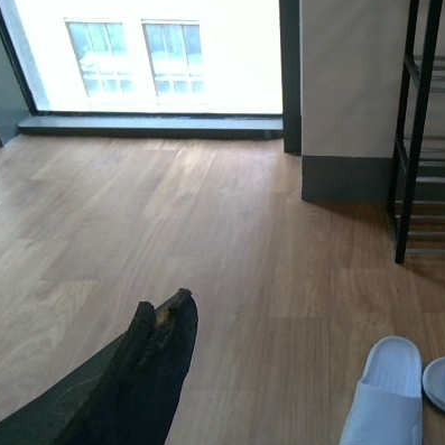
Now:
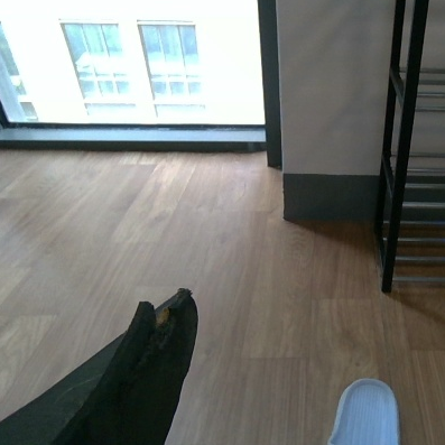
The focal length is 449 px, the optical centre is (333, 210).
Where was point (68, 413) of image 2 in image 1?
on the gripper
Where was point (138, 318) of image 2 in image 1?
on the gripper
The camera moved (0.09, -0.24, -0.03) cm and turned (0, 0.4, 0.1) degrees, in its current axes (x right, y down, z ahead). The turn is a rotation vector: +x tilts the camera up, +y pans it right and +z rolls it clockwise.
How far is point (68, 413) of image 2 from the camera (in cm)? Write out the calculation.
Same point in image 1: it moves with the camera, so can't triangulate
Depth ≈ 6.2 cm
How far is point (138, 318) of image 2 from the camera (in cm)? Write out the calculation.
Same point in image 1: it moves with the camera, so can't triangulate
Depth ≈ 8.2 cm
